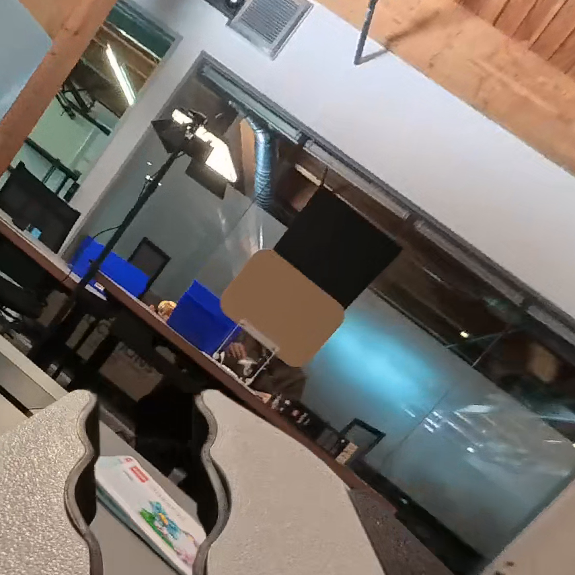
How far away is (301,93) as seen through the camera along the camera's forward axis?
425.0 cm

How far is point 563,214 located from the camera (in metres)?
4.151

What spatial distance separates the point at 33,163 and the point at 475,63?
295.5 centimetres

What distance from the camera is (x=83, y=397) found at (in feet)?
0.356

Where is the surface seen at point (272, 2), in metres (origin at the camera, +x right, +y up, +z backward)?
(-0.207, 1.796, -4.299)

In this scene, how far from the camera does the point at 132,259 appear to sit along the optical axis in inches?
108.14

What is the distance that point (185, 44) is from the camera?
4278mm

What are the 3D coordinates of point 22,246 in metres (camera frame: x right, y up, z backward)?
(-0.880, 0.142, -1.730)

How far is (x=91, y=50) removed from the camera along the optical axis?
166.94 inches

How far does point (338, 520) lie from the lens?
0.278 ft

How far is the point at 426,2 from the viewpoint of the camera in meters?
4.279

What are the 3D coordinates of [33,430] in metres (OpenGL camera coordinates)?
(-0.049, -0.027, -0.094)

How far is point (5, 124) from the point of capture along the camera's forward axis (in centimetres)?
274.7
